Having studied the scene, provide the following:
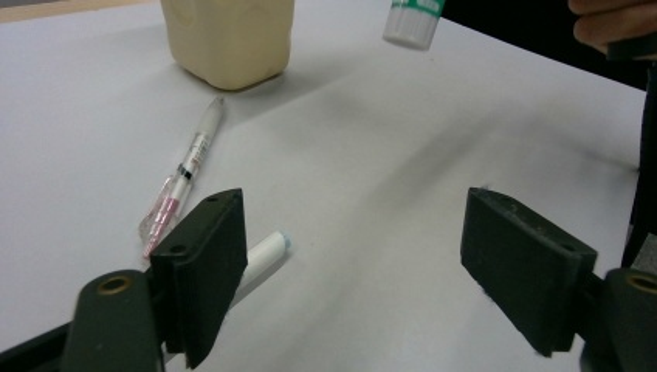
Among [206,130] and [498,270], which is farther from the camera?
[206,130]

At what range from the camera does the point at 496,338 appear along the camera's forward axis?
0.538ft

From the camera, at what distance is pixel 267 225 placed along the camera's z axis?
191 millimetres

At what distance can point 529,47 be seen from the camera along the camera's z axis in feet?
1.622

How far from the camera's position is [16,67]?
0.261 meters

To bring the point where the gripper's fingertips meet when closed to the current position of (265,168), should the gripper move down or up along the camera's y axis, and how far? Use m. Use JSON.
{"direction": "up", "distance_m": 0.020}

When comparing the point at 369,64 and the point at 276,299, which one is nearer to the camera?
the point at 276,299

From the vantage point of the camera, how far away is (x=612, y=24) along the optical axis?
20.7 centimetres

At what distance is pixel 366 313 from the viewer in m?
0.163

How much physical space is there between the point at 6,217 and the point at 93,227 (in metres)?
0.042

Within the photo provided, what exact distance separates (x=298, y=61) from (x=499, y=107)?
0.208 m

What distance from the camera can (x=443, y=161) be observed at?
10.16 inches

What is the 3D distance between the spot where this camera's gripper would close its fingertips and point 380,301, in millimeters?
77

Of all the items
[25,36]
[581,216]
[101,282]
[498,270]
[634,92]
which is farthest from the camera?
[634,92]

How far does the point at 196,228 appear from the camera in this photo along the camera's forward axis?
78 millimetres

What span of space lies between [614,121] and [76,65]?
519mm

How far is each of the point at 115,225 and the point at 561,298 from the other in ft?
0.634

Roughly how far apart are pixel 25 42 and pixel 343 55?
0.288 m

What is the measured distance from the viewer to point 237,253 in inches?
3.68

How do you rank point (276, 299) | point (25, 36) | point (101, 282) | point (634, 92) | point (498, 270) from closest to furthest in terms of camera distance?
point (101, 282) → point (498, 270) → point (276, 299) → point (25, 36) → point (634, 92)

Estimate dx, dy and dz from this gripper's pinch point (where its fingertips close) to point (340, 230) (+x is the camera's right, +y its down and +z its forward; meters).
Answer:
(-0.003, 0.018, 0.083)

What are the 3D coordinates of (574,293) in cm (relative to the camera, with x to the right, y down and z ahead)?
(5.0, 2.2, 6.8)

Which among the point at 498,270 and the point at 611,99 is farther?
the point at 611,99

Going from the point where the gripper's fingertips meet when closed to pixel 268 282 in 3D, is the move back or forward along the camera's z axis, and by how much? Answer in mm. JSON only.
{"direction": "forward", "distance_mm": 54}

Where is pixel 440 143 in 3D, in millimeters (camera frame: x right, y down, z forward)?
(92, -35, 276)

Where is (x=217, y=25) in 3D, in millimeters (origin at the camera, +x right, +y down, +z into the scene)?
(-77, -112, 233)

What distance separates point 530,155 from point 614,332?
0.868 ft
